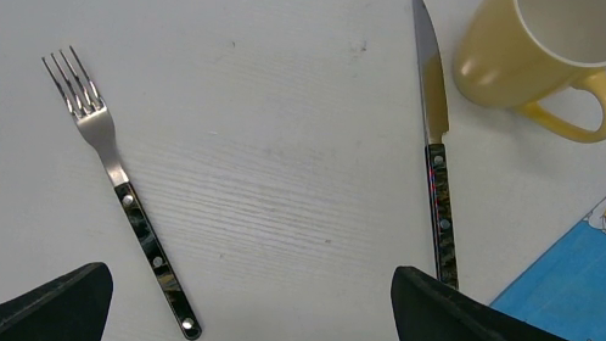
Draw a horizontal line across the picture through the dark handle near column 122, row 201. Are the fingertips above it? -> No.
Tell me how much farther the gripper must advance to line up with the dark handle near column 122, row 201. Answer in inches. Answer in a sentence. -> The approach depth from the fingertips to the dark handle near column 122, row 201 is about 5.2 in.
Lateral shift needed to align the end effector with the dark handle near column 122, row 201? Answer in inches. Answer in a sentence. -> The left/right displacement of the dark handle near column 122, row 201 relative to the tool tip is 3.7 in to the left.
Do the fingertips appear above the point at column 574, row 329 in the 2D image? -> Yes.
